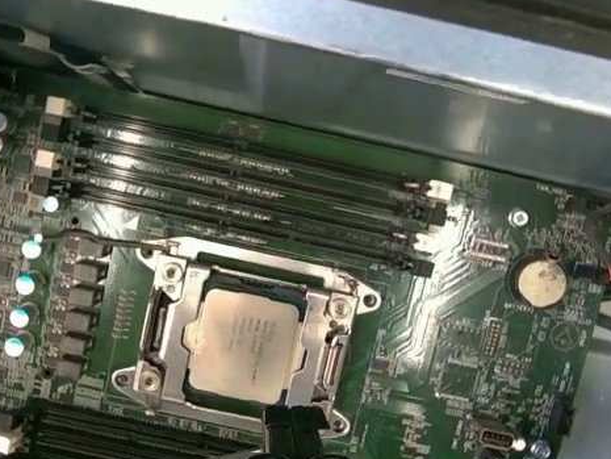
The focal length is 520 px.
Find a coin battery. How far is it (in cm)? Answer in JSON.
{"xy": [536, 280], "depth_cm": 21.2}
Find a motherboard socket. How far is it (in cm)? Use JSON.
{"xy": [166, 332], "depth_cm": 21.3}
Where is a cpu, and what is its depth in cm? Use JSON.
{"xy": [250, 341], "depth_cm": 21.2}
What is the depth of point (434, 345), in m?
0.221
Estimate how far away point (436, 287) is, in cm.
21.9
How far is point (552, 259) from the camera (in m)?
0.209
